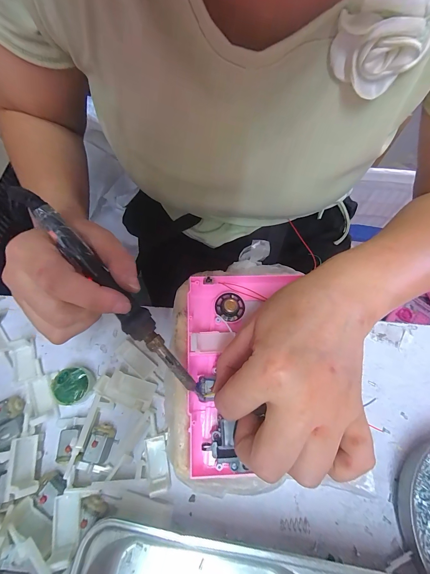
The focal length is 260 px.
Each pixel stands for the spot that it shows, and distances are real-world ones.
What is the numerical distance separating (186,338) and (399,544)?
241 millimetres

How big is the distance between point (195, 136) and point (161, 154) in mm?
34

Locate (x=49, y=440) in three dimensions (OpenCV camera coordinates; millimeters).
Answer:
(-146, 136, 229)

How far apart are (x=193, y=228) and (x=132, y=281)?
208 mm

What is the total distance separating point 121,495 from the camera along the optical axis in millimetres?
210

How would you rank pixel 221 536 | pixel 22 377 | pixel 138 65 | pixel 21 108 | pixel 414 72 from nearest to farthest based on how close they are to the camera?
pixel 414 72 → pixel 138 65 → pixel 221 536 → pixel 22 377 → pixel 21 108

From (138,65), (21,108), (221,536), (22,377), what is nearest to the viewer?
(138,65)

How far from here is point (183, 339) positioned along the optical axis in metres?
0.233

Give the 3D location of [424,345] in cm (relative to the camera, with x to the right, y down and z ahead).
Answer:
(22.8, 6.3, 28.1)

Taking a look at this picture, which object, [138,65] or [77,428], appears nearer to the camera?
[138,65]

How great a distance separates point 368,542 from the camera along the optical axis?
0.211 metres

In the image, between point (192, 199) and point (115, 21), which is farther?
point (192, 199)

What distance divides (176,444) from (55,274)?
0.153m

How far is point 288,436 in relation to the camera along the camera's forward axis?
137 millimetres

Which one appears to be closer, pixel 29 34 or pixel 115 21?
pixel 115 21

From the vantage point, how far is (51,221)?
0.578ft

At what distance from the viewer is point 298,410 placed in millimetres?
138

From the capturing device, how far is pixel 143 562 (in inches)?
7.84

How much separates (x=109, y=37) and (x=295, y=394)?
0.859ft

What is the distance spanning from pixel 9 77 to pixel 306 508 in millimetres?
485

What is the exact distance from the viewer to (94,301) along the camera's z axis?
0.539ft

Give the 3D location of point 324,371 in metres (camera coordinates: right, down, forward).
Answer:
(0.061, 0.047, 0.144)

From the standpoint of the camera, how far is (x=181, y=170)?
23.5 cm
